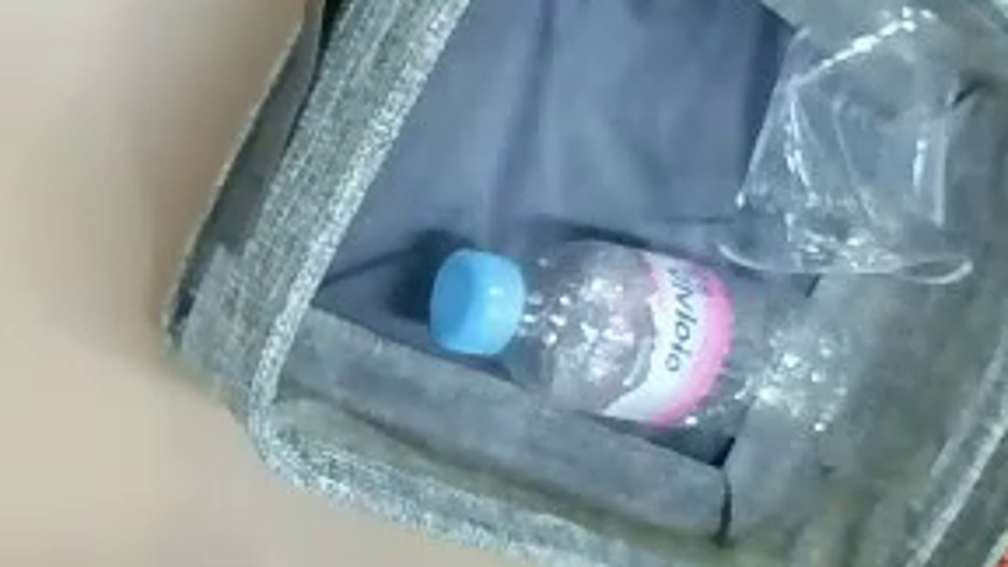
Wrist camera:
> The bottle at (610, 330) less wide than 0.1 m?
Yes.
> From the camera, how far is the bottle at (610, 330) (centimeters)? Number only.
42
